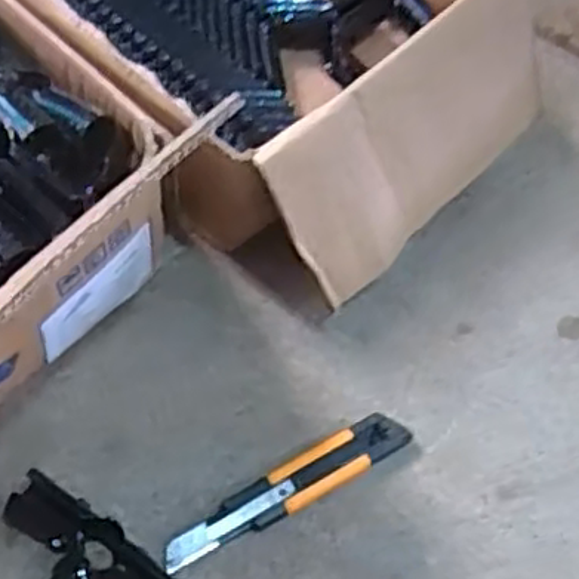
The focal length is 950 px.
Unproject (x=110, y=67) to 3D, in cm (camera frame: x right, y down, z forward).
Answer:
(-12.0, -14.8, 63.6)

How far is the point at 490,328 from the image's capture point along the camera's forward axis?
2.399 feet

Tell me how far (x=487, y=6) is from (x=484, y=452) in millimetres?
313

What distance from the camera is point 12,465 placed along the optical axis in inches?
25.07

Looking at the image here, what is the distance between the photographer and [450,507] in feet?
2.180

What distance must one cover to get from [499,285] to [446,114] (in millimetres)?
147

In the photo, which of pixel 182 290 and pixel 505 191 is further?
pixel 505 191

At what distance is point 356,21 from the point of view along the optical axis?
0.762m

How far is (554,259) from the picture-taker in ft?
2.520

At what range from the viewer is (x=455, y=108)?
0.690 metres

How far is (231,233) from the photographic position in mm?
717

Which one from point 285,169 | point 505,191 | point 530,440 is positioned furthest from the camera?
point 505,191

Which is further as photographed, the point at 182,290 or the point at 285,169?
the point at 182,290

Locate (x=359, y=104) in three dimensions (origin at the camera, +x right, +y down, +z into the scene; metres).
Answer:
(0.044, -0.121, 0.639)

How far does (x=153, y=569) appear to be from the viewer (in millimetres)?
597

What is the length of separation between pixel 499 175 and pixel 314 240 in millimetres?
219

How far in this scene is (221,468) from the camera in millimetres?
653

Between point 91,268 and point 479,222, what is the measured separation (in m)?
0.333

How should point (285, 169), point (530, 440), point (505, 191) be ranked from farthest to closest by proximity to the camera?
1. point (505, 191)
2. point (530, 440)
3. point (285, 169)

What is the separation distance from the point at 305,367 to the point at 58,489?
0.198m

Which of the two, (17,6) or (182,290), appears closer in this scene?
(17,6)

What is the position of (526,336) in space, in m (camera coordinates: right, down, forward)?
(0.176, 0.036, 0.732)

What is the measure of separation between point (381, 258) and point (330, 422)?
123 millimetres
